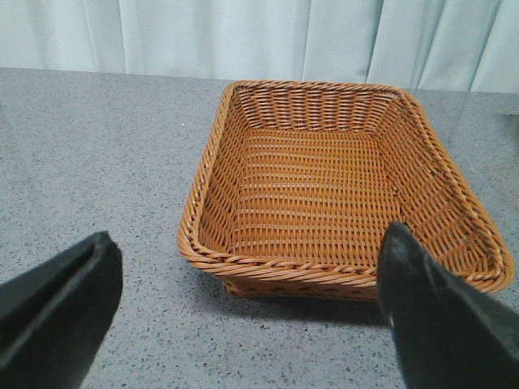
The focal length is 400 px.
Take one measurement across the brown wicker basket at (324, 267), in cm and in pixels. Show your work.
Physical span ≈ 24.1 cm
Opposite edges: (192, 185), (474, 196)
Span in the image = √((474 - 192)² + (196 - 185)²) = 282 px
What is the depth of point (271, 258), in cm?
35.1
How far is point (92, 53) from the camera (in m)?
0.692
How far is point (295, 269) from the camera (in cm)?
26.7
